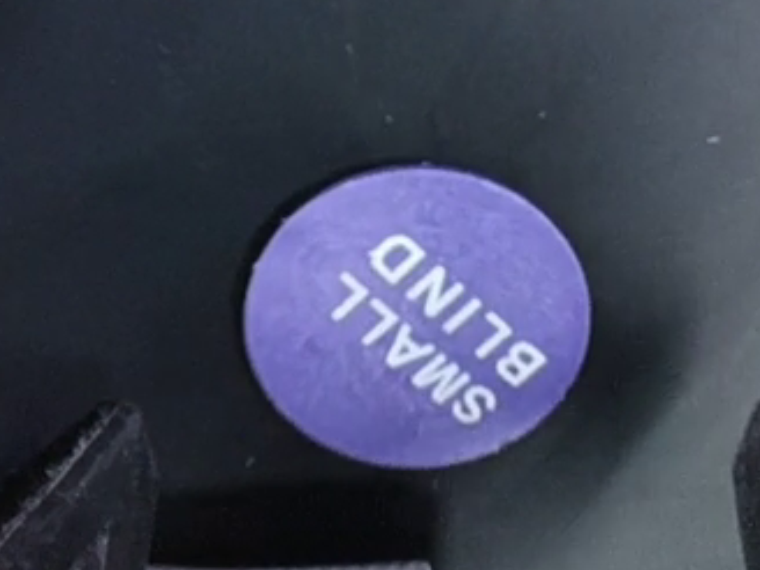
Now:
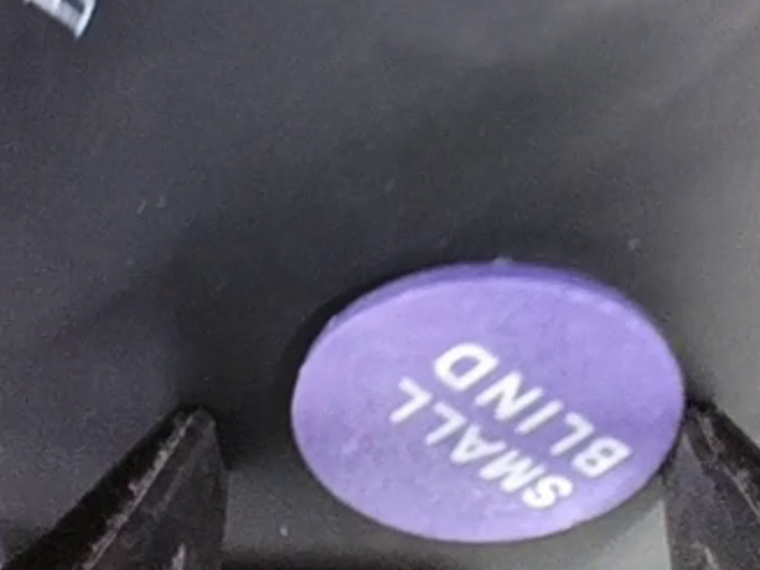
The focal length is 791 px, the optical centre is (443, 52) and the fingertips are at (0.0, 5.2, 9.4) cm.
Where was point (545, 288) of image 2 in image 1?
[463, 177]
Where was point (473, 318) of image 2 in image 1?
[403, 207]
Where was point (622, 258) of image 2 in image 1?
[528, 147]
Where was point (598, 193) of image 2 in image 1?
[504, 84]
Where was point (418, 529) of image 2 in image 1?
[357, 452]
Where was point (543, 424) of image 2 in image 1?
[466, 324]
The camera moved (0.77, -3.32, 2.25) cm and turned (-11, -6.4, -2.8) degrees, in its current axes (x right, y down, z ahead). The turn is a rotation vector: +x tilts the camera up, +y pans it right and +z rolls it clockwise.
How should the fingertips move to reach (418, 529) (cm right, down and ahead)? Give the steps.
Same point in image 1: (357, 452)
Lens distortion: too large to triangulate
Depth by eye ≈ 9.2 cm
Right of the camera ≈ -0.3 cm
Down from the camera ≈ 6.4 cm
Offset = (right, down, depth) − fingertips = (-0.3, 6.4, 9.2) − (0.0, 5.2, 9.4) = (-0.3, 1.2, -0.2) cm
Is that point where the fingertips would close? maybe
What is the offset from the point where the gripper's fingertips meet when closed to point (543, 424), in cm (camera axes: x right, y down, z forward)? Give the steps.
Same point in image 1: (466, 324)
Lens distortion: too large to triangulate
Depth by eye ≈ 8.5 cm
Right of the camera ≈ 1.2 cm
Down from the camera ≈ 4.4 cm
Offset = (right, down, depth) − fingertips = (1.2, 4.4, 8.5) − (0.0, 5.2, 9.4) = (1.2, -0.8, -0.9) cm
Is that point where the fingertips would close? maybe
